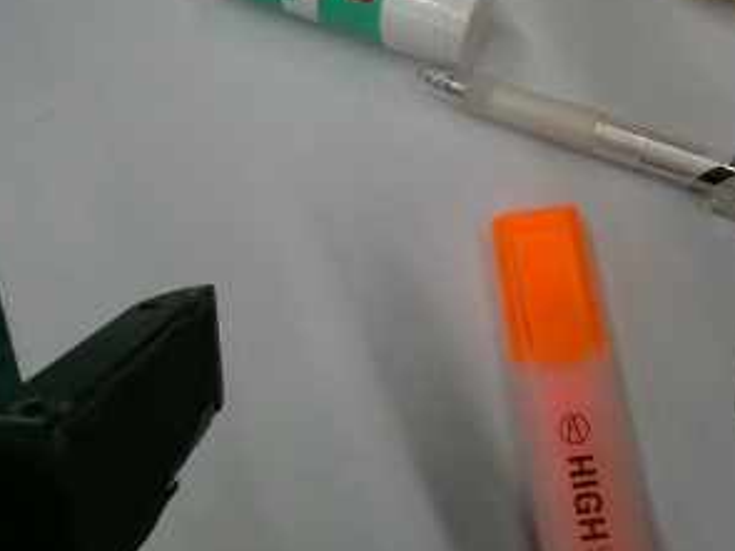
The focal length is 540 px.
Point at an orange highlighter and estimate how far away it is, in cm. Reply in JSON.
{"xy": [566, 375], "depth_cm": 13.1}
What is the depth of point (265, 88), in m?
0.171
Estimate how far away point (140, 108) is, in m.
0.175
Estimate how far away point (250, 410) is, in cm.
14.9
